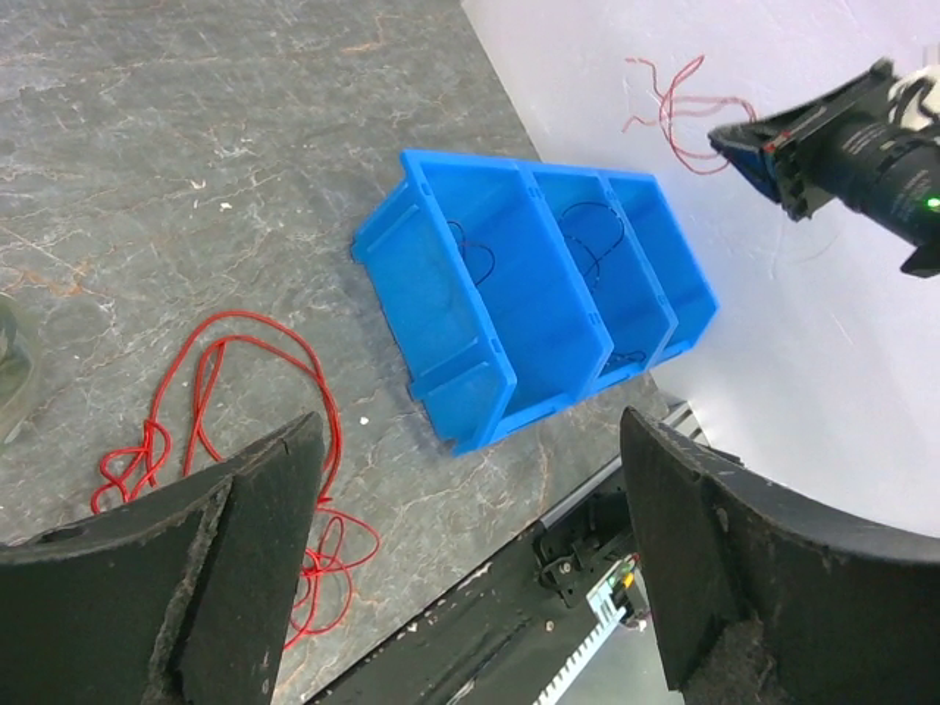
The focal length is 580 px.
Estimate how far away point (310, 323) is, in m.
0.47
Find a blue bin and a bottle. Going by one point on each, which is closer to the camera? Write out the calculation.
Blue bin: pixel (536, 285), depth ≈ 55.9 cm
Bottle: pixel (18, 331), depth ≈ 32.7 cm
Depths: 32.7 < 55.9
Answer: bottle
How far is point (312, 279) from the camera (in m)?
0.48
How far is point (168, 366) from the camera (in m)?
0.38
